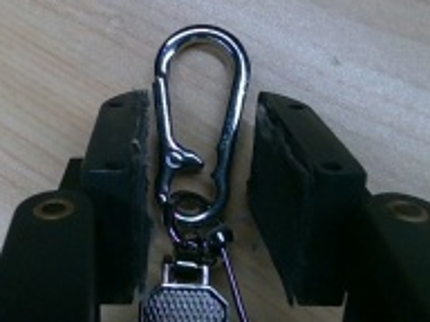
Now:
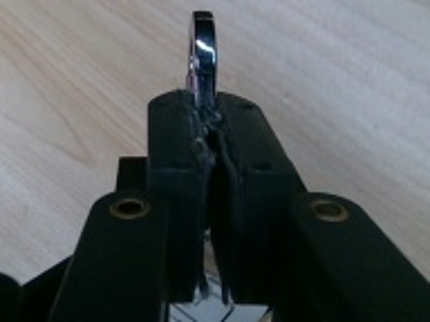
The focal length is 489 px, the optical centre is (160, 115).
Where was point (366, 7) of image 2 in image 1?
out of view
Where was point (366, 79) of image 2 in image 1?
out of view
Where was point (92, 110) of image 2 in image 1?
out of view
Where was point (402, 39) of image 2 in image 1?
out of view
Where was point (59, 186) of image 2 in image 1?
out of view
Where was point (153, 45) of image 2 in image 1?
out of view
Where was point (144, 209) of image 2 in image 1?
on the gripper
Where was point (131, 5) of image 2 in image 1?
out of view
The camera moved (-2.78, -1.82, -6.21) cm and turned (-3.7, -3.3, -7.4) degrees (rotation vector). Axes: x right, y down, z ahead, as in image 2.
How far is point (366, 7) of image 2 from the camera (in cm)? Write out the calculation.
Same point in image 1: out of view, so can't triangulate
Estimated depth ~ 18.0 cm
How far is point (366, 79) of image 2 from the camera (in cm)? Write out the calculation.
Same point in image 1: out of view, so can't triangulate
Estimated depth ~ 17.7 cm
